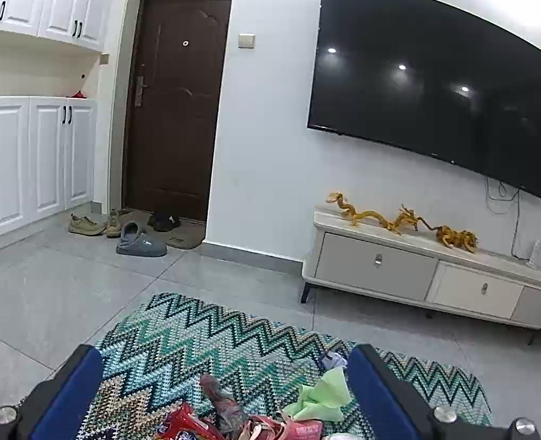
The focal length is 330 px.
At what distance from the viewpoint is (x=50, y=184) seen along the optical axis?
184.8 centimetres

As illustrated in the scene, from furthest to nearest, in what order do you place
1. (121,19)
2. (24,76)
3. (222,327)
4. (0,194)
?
1. (121,19)
2. (24,76)
3. (0,194)
4. (222,327)

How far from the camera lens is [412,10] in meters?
1.329

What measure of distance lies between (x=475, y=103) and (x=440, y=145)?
33.2 cm

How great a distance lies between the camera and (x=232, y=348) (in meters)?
0.435

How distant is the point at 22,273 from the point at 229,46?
5.399 feet

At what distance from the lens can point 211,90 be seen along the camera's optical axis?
7.391 ft

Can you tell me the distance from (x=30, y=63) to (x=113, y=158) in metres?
1.042

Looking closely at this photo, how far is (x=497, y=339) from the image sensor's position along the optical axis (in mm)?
1441

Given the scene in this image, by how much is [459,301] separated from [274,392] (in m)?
1.464

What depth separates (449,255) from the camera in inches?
54.78

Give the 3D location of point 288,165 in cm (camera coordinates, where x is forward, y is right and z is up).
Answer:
(170.1, 9.9, 28.5)

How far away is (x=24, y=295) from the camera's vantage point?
1.135 meters

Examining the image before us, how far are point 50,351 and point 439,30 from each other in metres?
2.277

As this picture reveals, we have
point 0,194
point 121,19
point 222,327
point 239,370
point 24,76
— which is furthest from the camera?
point 121,19

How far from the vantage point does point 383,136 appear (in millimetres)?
1539

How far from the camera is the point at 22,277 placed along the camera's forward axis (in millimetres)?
1266

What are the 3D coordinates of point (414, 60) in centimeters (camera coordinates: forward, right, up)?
(140.4, 75.7, 82.1)

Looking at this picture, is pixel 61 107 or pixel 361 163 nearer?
pixel 361 163

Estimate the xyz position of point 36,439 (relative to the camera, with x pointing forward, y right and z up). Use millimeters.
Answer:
(49, -55, -52)

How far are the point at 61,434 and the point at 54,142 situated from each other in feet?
7.562

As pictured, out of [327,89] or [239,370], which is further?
[327,89]

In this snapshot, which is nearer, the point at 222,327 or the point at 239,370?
the point at 239,370
